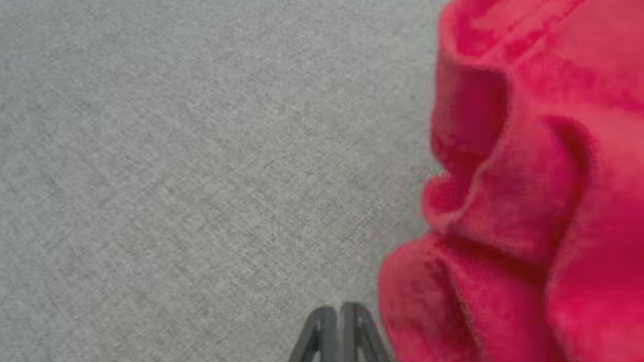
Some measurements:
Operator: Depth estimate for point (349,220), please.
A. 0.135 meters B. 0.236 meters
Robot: A
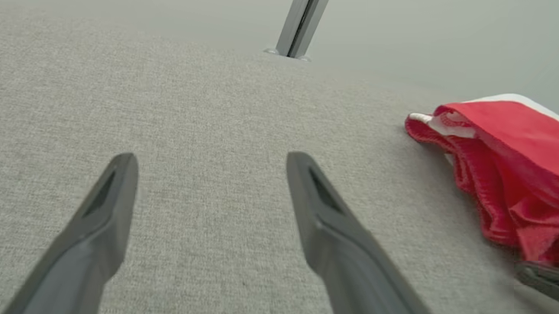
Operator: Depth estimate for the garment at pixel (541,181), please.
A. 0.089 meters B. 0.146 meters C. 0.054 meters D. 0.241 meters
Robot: D
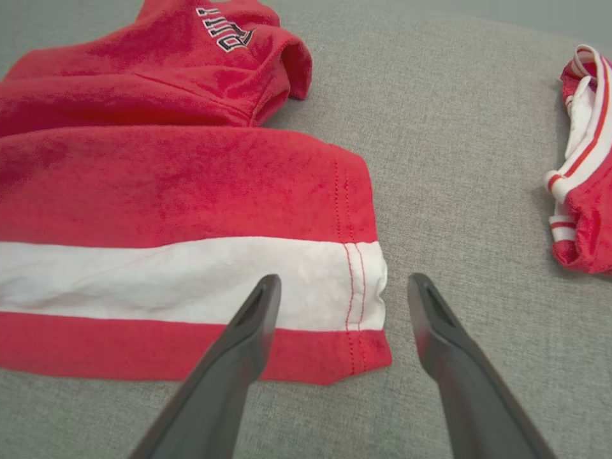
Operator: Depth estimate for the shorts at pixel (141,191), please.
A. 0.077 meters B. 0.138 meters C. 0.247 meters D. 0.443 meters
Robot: B
